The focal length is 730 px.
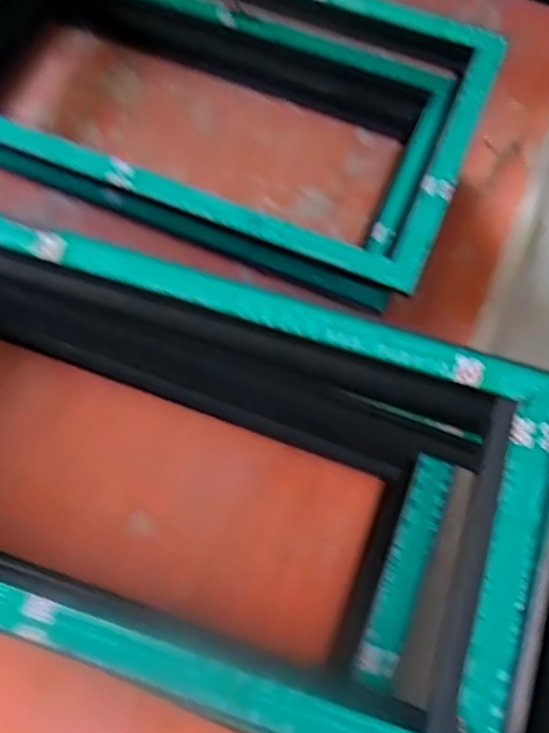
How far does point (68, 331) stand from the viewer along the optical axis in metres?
1.194

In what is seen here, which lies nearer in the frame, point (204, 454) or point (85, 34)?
point (204, 454)

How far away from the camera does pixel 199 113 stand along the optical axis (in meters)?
1.513

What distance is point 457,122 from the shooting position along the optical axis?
1309mm

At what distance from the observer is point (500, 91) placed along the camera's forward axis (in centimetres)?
171.3

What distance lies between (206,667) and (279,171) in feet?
3.454

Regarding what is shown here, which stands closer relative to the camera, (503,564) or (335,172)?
(503,564)

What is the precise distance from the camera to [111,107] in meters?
1.541

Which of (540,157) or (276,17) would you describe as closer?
(276,17)

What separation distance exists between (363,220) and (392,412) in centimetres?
59.4

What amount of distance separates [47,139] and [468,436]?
2.846 feet

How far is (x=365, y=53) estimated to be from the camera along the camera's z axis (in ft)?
4.740

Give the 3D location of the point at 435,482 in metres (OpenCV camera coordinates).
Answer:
(0.229, 0.165, 1.055)

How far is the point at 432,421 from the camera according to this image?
3.331 ft

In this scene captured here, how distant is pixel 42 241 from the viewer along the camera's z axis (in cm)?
95.0

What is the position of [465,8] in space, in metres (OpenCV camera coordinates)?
(0.453, -0.853, 1.749)

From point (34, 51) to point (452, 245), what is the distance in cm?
102.4

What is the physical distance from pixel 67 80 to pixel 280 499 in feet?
3.384

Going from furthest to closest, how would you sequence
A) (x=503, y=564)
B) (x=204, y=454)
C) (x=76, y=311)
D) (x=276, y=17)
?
(x=276, y=17) → (x=204, y=454) → (x=76, y=311) → (x=503, y=564)

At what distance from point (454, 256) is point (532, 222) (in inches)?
7.82

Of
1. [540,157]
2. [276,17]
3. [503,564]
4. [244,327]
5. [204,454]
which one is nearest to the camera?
[503,564]

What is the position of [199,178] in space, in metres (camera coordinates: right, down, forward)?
(-0.158, -0.393, 1.513)

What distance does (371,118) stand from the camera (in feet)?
5.003
